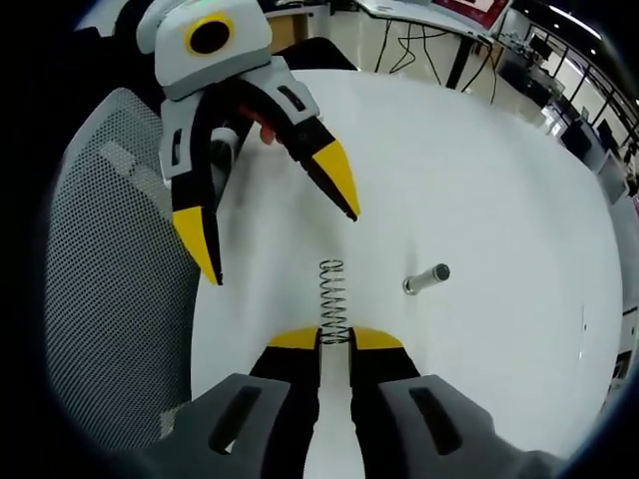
Pixel (312, 201) is less than 12 inches from camera, true? (yes/no) Yes
Pixel (253, 300) is less than 10 inches from camera, true? (yes/no) Yes
Pixel (339, 152) is less than 2 inches from camera, true? (yes/no) No
Pixel (273, 126) is less than 2 inches from camera, true? (yes/no) No
Pixel (207, 81) is less than 2.4 inches from camera, true? (yes/no) No
Pixel (253, 196) is less than 5 inches from camera, true? (yes/no) No
